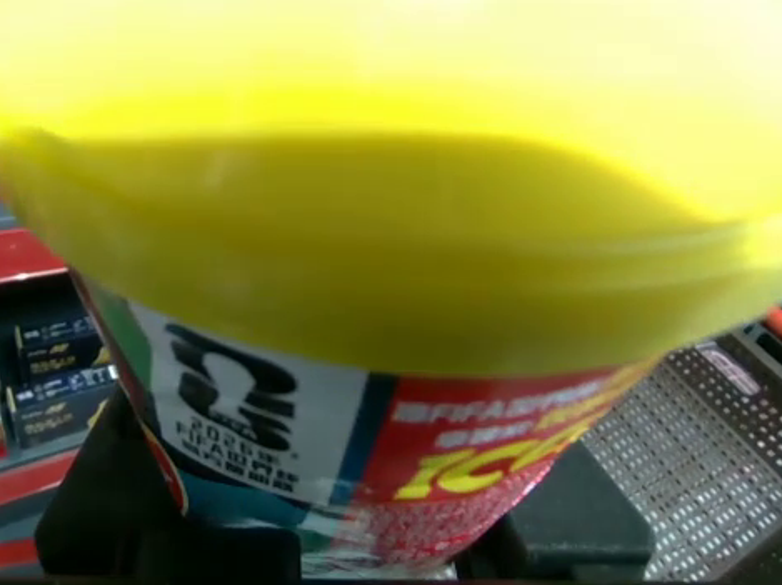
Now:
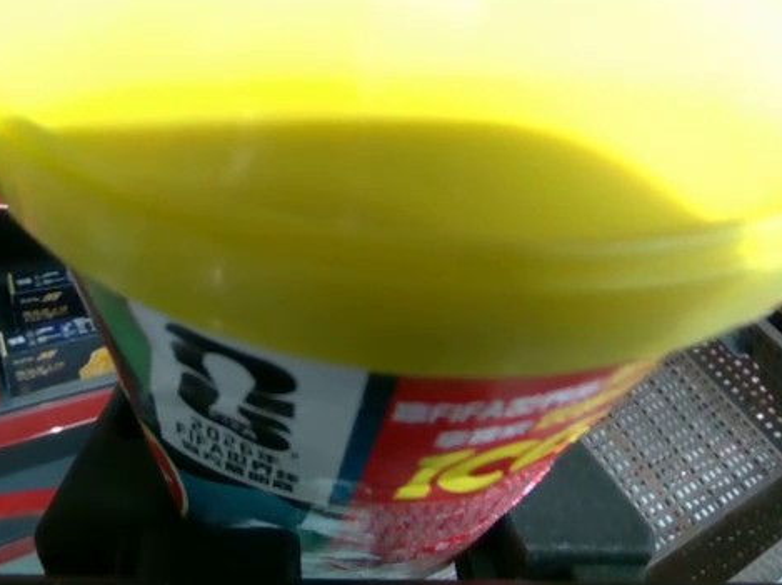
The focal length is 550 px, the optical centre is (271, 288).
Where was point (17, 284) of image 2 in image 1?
[24, 337]
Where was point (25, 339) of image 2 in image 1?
[34, 393]
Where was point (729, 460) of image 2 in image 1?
[742, 500]
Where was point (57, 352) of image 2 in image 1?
[66, 405]
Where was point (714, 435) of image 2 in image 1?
[725, 474]
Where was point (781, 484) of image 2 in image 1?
out of view
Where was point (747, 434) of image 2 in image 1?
[758, 471]
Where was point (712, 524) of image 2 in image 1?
[728, 569]
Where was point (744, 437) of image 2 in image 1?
[755, 475]
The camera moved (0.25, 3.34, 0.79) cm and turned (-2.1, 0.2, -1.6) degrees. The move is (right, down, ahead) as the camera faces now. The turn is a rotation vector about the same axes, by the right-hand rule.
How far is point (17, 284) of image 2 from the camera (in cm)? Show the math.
Same point in image 1: (24, 337)
Lens distortion: small
Without the rotation = (24, 337) rotated by (2.1, -0.2, 1.6) degrees = (21, 310)
Parallax in y = 310 - 284 = 26 px
Pixels from centre = 310 - 288 = 22 px
Depth = (focal length * move down - pixels from centre * move ahead) / parallax = (550 * 3.34 - 22 * 0.79) / 26 = (1837 - 17.38) / 26 = 1819.62 / 26 = 70.0 cm
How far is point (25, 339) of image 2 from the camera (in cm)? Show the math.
Same point in image 1: (34, 393)
Lens distortion: small
Without the rotation = (34, 393) rotated by (2.1, -0.2, 1.6) degrees = (31, 366)
Parallax in y = 366 - 339 = 27 px
Pixels from centre = 366 - 288 = 78 px
Depth = (focal length * move down - pixels from centre * move ahead) / parallax = (550 * 3.34 - 78 * 0.79) / 27 = (1837 - 61.62) / 27 = 1775.38 / 27 = 65.8 cm
